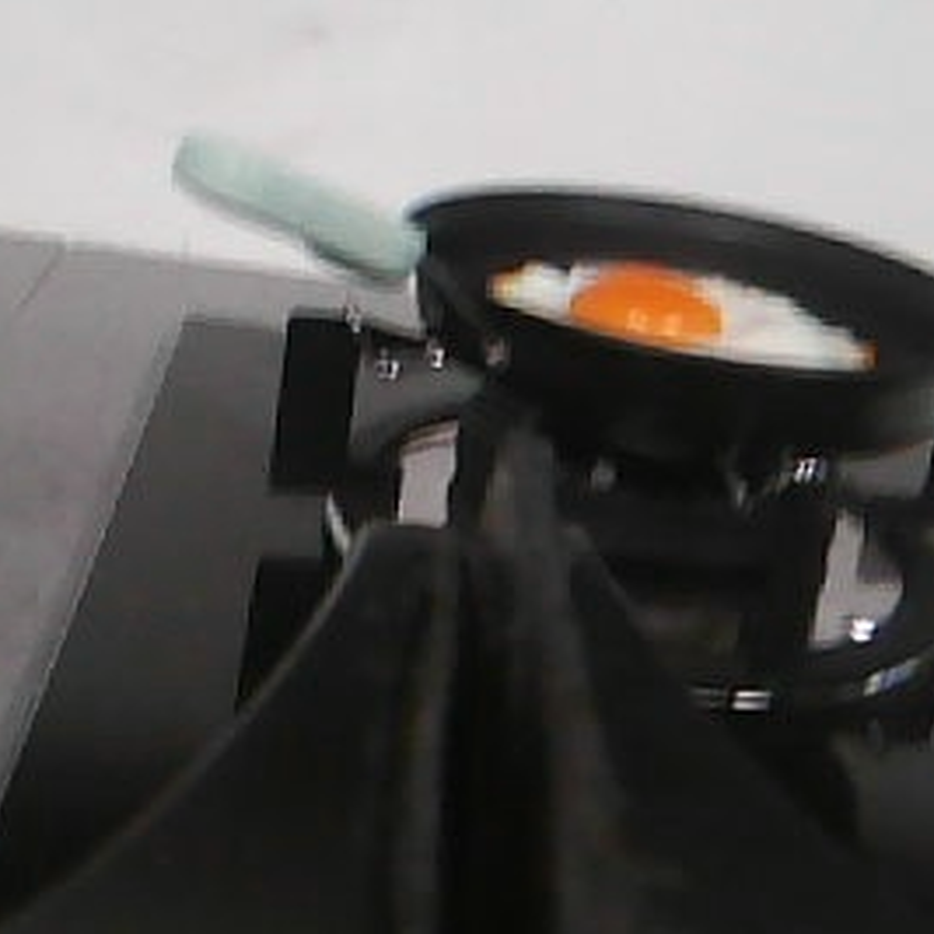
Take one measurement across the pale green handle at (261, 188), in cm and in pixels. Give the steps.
Physical size ≈ 6.2 cm
Edge pixels: (179, 147), (413, 264)
Size in pixels = sqrt((413 - 179)^2 + (264 - 147)^2) = 262 px
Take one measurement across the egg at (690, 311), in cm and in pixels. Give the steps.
Physical size ≈ 10.9 cm
Edge pixels: (497, 273), (871, 348)
Size in pixels = sqrt((871 - 497)^2 + (348 - 273)^2) = 381 px
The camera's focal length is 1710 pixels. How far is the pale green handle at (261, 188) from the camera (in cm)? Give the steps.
Distance from the camera = focal length * physical size / size in pixels = 1710 * 6.2 / 262 = 40.5 cm
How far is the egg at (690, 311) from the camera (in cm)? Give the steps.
Distance from the camera = focal length * physical size / size in pixels = 1710 * 10.9 / 381 = 48.9 cm
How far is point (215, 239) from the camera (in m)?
0.75
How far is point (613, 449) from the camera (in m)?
0.43
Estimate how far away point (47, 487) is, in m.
0.49
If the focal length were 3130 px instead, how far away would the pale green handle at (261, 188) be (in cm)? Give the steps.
Distance from the camera = focal length * physical size / size in pixels = 3130 * 6.2 / 262 = 74.1 cm
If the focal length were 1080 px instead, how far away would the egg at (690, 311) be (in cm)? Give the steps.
Distance from the camera = focal length * physical size / size in pixels = 1080 * 10.9 / 381 = 30.9 cm
